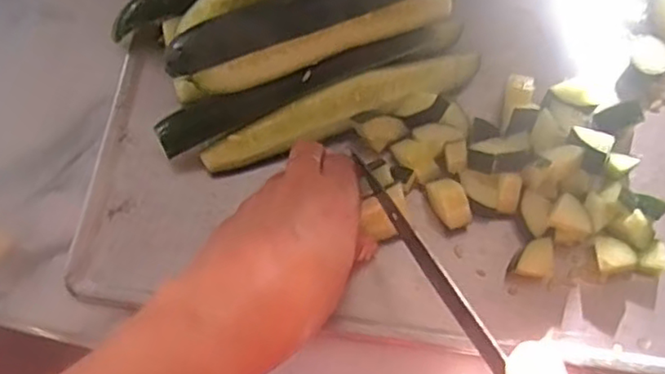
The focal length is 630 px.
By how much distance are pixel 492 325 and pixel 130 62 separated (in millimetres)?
276

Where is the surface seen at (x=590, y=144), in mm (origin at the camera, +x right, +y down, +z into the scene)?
(150, -24, 365)

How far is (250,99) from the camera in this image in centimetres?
37.8

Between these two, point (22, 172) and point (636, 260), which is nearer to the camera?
point (636, 260)

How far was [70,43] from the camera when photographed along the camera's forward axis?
0.42 m

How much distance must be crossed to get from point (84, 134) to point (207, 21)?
0.344ft

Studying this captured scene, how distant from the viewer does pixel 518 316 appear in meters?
0.35

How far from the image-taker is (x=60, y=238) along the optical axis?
364 millimetres

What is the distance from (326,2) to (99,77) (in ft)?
0.50

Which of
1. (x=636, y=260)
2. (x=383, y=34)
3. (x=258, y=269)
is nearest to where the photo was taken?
(x=258, y=269)

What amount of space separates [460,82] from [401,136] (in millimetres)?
57

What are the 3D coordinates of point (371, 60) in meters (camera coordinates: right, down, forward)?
(0.024, -0.077, 0.387)

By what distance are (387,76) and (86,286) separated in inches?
8.46

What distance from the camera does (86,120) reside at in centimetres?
39.6

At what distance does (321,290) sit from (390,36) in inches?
6.84

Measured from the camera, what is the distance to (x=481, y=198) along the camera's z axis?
0.37m

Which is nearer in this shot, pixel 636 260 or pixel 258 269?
pixel 258 269

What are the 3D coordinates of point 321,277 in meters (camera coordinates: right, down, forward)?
(-0.005, 0.041, 0.285)

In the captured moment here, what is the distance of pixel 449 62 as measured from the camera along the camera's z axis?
1.301ft

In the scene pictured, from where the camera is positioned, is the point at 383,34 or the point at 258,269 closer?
the point at 258,269

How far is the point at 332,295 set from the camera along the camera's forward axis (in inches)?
11.48

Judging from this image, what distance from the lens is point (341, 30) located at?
37.3 centimetres

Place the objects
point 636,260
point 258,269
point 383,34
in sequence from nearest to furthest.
point 258,269 → point 636,260 → point 383,34
